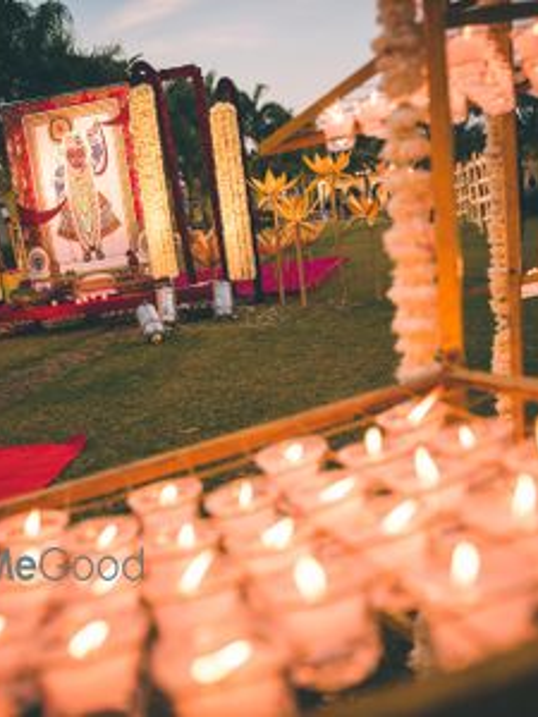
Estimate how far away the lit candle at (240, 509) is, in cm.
139.7
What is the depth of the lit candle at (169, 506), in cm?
148.0
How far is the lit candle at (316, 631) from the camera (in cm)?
102.6
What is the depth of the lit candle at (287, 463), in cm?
153.8
